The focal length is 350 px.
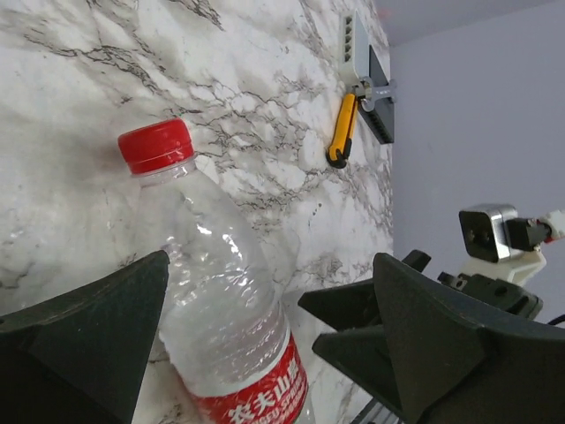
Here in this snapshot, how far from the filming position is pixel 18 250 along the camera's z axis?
13.8cm

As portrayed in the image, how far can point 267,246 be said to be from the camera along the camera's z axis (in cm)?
29.9

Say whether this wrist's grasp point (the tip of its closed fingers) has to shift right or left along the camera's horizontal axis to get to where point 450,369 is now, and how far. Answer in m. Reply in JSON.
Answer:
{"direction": "right", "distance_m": 0.046}

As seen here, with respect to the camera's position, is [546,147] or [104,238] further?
[546,147]

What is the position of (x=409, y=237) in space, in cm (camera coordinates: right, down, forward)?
(26.5, 4.5, 74.0)

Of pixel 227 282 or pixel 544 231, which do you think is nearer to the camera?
pixel 227 282

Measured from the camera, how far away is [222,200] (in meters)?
0.18

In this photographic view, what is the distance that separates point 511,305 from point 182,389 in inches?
7.74

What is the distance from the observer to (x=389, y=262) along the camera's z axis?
0.13 m

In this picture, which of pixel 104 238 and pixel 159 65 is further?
pixel 159 65

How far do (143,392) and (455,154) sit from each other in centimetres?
72.3

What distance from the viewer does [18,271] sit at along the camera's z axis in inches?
5.39

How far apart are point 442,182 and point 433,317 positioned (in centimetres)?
70.3

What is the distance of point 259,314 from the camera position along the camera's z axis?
0.19 m

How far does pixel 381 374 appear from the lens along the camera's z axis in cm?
20.0

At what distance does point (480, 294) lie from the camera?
0.21m

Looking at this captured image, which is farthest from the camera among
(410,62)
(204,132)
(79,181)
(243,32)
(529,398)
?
(410,62)

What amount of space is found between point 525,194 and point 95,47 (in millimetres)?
729

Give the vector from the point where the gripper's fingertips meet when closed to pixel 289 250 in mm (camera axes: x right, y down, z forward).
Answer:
(10, 14, 182)

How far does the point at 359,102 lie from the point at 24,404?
19.69 inches

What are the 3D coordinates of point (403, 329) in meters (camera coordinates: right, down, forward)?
(0.039, 0.037, 0.113)

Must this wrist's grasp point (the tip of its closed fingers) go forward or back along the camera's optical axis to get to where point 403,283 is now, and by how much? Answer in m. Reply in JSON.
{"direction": "back", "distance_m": 0.036}

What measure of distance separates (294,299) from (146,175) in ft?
0.70

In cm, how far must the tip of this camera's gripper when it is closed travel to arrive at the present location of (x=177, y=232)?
5.1

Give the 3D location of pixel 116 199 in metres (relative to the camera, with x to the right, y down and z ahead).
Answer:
(-0.086, -0.009, 0.176)

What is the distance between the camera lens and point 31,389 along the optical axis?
0.07 metres

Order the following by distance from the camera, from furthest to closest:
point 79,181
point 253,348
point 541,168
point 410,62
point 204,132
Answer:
point 410,62 → point 541,168 → point 204,132 → point 253,348 → point 79,181
